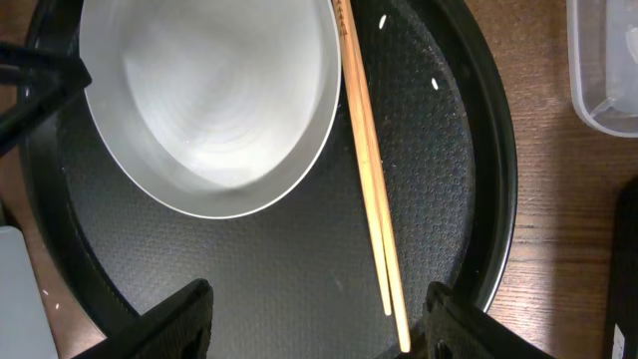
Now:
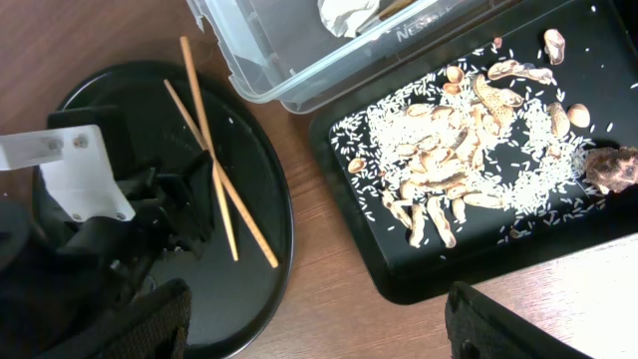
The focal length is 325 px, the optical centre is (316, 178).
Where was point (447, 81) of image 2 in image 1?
out of view
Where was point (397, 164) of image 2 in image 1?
out of view
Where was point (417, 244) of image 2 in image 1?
out of view
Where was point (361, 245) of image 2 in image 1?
out of view
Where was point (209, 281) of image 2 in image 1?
[274, 311]
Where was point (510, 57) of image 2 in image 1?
out of view
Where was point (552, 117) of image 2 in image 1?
out of view
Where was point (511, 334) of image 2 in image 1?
on the gripper
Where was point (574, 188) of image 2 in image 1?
out of view
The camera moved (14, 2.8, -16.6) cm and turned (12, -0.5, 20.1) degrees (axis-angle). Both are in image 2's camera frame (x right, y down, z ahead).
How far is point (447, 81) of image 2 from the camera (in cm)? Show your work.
In image 1: out of view, so can't triangulate
Depth ≈ 28.7 cm
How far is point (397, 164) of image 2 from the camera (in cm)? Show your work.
In image 1: out of view, so can't triangulate
Depth ≈ 30.5 cm
